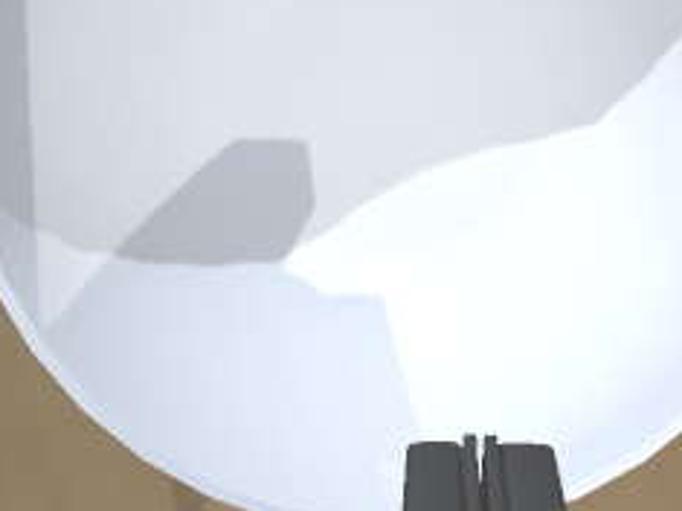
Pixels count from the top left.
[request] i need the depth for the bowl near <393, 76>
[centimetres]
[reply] Depth: 26.7 centimetres.
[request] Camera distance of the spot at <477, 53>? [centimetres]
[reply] Close to 26.5 centimetres.
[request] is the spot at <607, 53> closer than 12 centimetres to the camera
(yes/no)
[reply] no
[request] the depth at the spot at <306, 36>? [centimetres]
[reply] It's about 26.7 centimetres away.
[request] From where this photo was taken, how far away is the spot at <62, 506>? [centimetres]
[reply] Somewhere near 29.0 centimetres.
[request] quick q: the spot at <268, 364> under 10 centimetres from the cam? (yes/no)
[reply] no
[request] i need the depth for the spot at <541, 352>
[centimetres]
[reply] The depth is 25.7 centimetres.
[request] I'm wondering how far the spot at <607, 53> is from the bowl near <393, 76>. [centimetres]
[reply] Roughly 5.3 centimetres.
